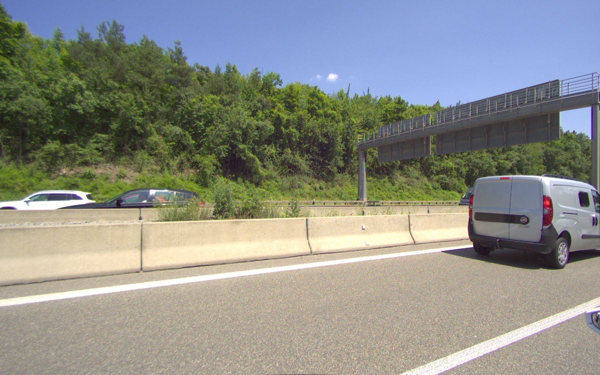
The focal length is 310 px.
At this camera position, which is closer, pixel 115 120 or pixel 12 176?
pixel 12 176

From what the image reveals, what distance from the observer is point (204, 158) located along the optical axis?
32.8 meters

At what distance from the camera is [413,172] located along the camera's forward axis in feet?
175

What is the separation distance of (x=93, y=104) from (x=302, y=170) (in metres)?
24.5

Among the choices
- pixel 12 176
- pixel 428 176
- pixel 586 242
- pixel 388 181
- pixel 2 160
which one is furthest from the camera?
pixel 428 176

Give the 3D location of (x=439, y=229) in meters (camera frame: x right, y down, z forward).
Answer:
(4.33, 1.22, 9.73)

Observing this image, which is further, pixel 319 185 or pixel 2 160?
pixel 319 185

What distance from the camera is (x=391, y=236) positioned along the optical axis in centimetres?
861

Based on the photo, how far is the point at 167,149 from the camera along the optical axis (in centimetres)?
3432

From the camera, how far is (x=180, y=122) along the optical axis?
35149 millimetres

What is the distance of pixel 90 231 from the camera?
17.1ft

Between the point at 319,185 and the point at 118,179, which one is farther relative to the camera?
the point at 319,185

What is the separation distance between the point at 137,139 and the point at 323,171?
22849 mm

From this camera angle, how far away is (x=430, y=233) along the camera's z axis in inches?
371

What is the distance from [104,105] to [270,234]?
107 ft

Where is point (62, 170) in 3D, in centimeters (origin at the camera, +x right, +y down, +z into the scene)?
(-2234, -175, 2873)

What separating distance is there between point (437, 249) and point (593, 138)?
18.4 metres

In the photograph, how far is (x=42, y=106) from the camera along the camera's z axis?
27.1 metres

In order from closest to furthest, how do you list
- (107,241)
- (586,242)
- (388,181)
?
(107,241), (586,242), (388,181)

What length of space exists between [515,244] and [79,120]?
40.3 metres

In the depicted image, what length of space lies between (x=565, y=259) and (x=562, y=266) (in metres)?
0.92

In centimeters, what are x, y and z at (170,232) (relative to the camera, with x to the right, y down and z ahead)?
(-248, 77, 579)

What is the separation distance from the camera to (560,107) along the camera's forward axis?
801 inches
